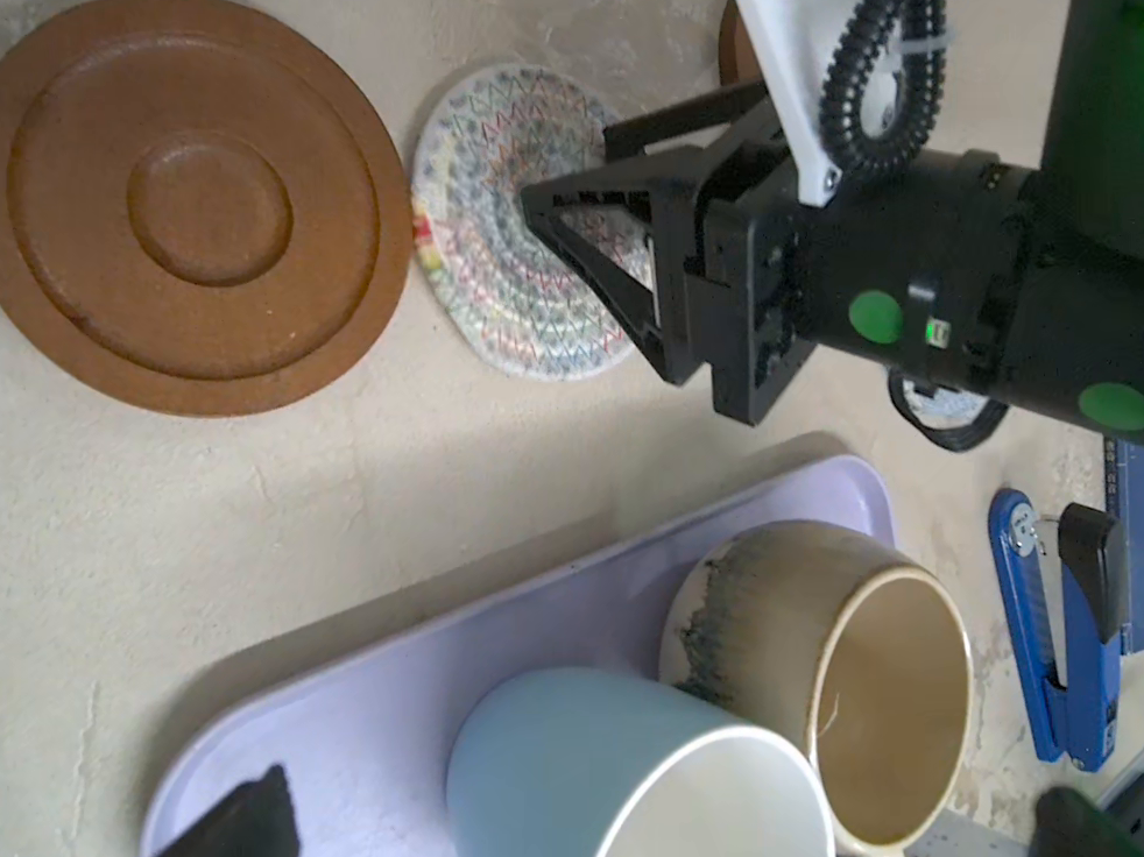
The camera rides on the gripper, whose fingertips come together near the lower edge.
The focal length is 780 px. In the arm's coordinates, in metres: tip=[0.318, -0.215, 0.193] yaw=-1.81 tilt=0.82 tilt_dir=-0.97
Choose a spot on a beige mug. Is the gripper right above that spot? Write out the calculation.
Beige mug: at (813, 634)
Going straight down, the gripper lands at: (330, 625)
Error right in the picture ≈ 0.119 m
Error up in the picture ≈ -0.004 m
Picture right, in the arm's axes = (cos(yaw), sin(yaw)) = (cos(-1.81), sin(-1.81)) = (-0.237, -0.972)
Picture up, in the arm's axes = (-sin(yaw), cos(yaw)) = (0.972, -0.237)
Move = error right · picture right + error up · picture up = 0.119 · (-0.237, -0.972) + (-0.004) · (0.972, -0.237) = (-0.032, -0.115) m
New position = tip + move = (0.318, -0.215) + (-0.032, -0.115) = (0.286, -0.330) m
Distance to move = √((-0.032)² + (-0.115)²) = 0.119 m
Lined up (within 0.02 m)? 0.119 ≥ 0.02, so no
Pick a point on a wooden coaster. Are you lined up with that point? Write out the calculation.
Wooden coaster: at (184, 188)
Going straight down, the gripper lands at: (330, 625)
Error right in the picture ≈ -0.043 m
Error up in the picture ≈ 0.115 m
Picture right, in the arm's axes = (cos(yaw), sin(yaw)) = (cos(-1.81), sin(-1.81)) = (-0.237, -0.972)
Picture up, in the arm's axes = (-sin(yaw), cos(yaw)) = (0.972, -0.237)
Move = error right · picture right + error up · picture up = -0.043 · (-0.237, -0.972) + 0.115 · (0.972, -0.237) = (0.122, 0.015) m
New position = tip + move = (0.318, -0.215) + (0.122, 0.015) = (0.440, -0.200) m
Distance to move = √(0.122² + 0.015²) = 0.123 m
Lined up (within 0.02 m)? 0.123 ≥ 0.02, so no
